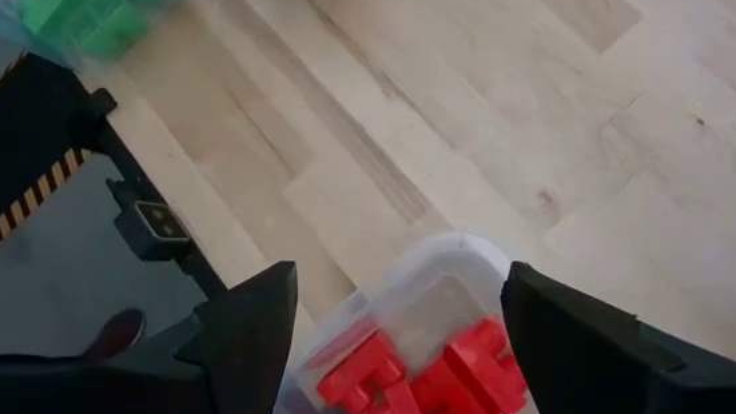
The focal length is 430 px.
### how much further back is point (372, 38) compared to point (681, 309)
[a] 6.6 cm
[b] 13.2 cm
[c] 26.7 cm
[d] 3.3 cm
[a]

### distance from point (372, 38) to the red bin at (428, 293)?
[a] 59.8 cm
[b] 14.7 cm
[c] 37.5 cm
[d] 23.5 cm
[d]

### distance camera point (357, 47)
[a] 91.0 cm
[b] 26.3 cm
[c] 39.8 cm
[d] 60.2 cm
[c]

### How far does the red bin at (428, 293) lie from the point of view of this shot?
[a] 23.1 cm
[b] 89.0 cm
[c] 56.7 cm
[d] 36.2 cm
[d]

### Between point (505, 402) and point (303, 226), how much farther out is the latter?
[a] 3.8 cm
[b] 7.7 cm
[b]

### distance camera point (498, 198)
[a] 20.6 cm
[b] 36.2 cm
[b]

